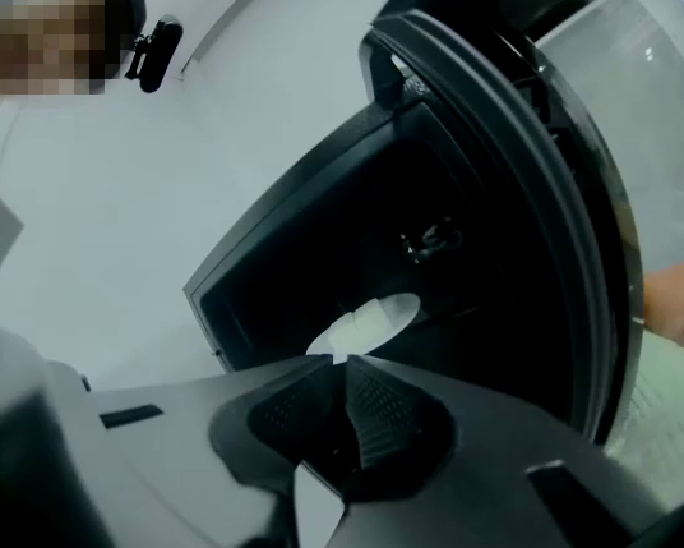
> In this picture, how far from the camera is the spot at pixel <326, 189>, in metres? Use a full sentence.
The distance between the lens and the spot at pixel <326, 189> is 0.127 metres.
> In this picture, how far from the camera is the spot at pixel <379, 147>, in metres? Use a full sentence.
The distance between the lens and the spot at pixel <379, 147> is 0.107 metres.
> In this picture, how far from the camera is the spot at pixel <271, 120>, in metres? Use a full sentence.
The distance between the lens and the spot at pixel <271, 120> is 0.635 metres.
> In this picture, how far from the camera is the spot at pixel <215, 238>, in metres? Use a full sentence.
The distance between the lens and the spot at pixel <215, 238> is 0.661 metres.
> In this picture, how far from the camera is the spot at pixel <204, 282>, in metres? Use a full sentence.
The distance between the lens and the spot at pixel <204, 282> is 0.213 metres.
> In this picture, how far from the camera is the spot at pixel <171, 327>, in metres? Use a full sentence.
The distance between the lens and the spot at pixel <171, 327> is 0.432 metres.
